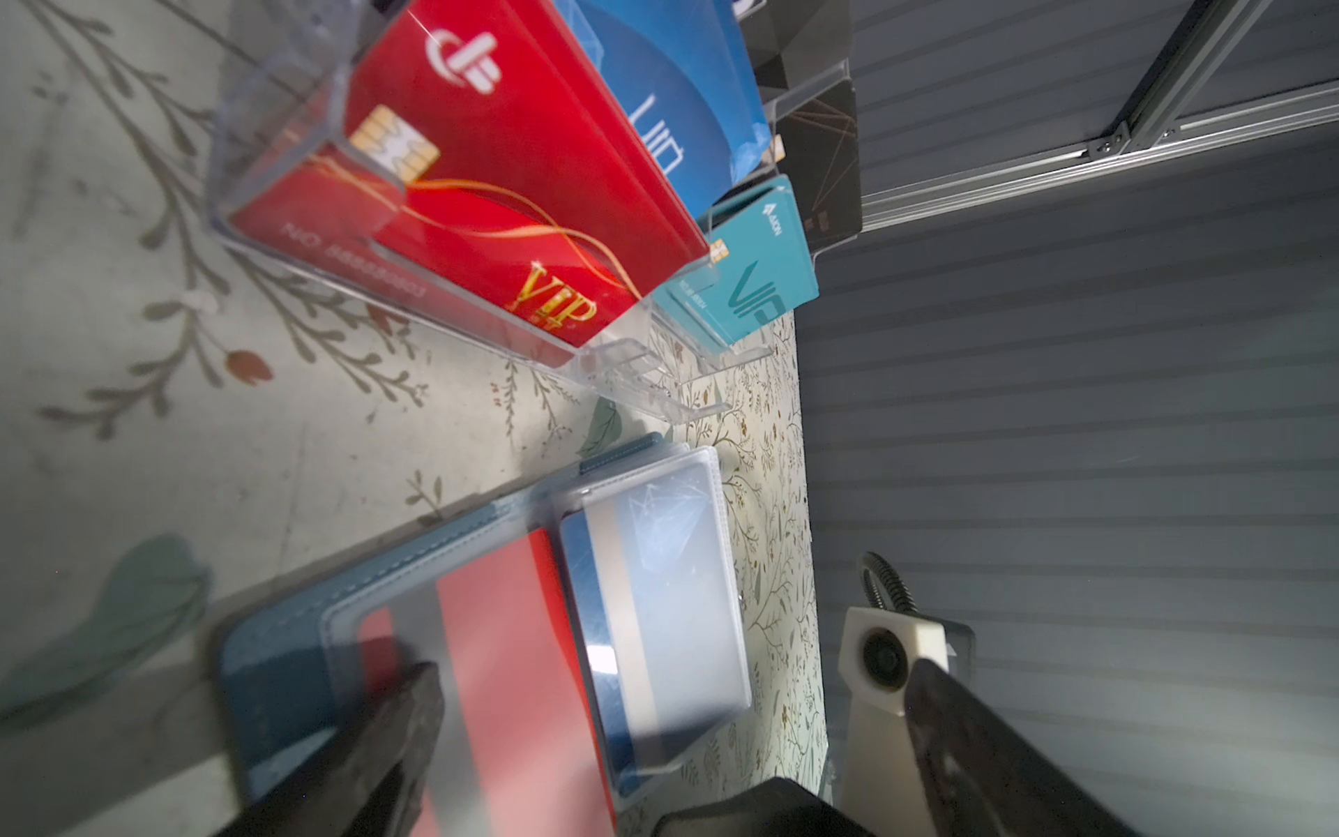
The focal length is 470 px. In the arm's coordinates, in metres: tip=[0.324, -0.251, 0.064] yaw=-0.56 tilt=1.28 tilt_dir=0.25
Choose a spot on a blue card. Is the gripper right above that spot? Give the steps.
Blue card: pixel (575, 578)
Spot straight below the gripper: (494, 674)
Error right in the picture ≈ 0.020 m
Error up in the picture ≈ 0.019 m
Picture right, in the arm's axes = (cos(yaw), sin(yaw)) = (cos(-0.56), sin(-0.56)) = (0.847, -0.531)
Picture up, in the arm's axes = (-sin(yaw), cos(yaw)) = (0.531, 0.847)
Move = error right * picture right + error up * picture up = 0.020 * (0.847, -0.531) + 0.019 * (0.531, 0.847) = (0.027, 0.005) m
New position = tip + move = (0.324, -0.251) + (0.027, 0.005) = (0.351, -0.246) m
Distance to move = sqrt(0.027^2 + 0.005^2) = 0.027 m
Lined up (within 0.02 m)? 0.027 >= 0.02, so no
